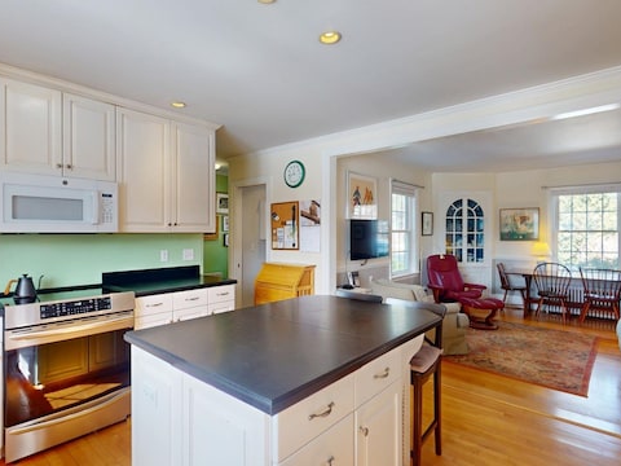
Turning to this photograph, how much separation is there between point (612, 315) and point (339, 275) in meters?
4.60

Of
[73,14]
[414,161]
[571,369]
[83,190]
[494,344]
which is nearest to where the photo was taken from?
[73,14]

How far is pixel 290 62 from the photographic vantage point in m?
2.23

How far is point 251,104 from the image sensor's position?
115 inches

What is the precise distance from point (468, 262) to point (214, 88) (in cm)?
591

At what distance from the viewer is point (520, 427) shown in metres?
2.63

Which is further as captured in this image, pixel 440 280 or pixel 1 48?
pixel 440 280

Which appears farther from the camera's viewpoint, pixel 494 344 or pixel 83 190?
pixel 494 344

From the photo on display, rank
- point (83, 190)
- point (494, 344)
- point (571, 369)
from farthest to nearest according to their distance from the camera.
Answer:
point (494, 344)
point (571, 369)
point (83, 190)

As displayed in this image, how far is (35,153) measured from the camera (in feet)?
7.39

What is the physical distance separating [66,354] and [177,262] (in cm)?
141

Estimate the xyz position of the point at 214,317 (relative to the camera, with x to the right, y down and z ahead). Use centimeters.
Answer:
(-54, 47, 189)

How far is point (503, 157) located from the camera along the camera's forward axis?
5.40 m

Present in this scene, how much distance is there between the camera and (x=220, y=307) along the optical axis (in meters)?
3.19

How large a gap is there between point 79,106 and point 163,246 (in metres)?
1.40

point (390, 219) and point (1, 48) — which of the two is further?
point (390, 219)

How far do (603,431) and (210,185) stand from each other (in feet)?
11.8

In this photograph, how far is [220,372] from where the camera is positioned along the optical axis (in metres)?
1.16

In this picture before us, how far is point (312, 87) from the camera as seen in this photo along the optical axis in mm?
2627

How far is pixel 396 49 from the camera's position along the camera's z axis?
213 cm

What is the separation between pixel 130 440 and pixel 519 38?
3.40 m

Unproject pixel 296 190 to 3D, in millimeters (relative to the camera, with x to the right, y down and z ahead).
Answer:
(-181, -507, 4240)

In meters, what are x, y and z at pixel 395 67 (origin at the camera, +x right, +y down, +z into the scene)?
(0.54, -1.08, 2.36)
